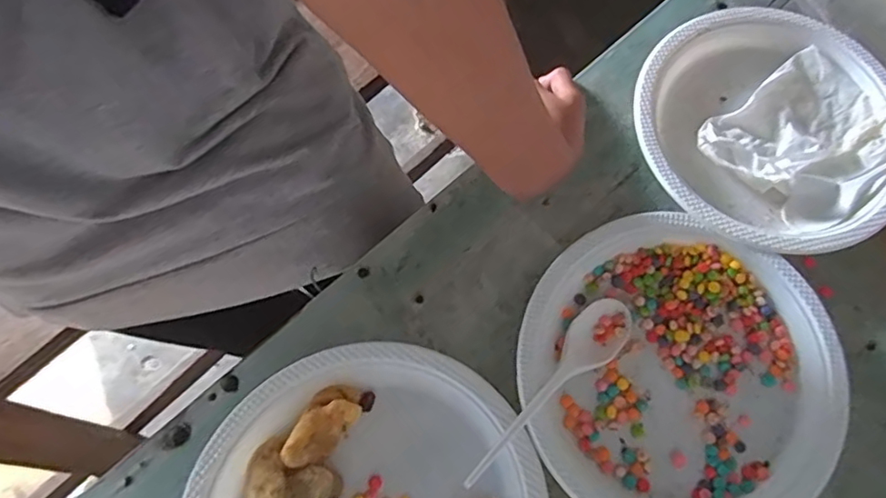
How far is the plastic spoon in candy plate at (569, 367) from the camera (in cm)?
38.0
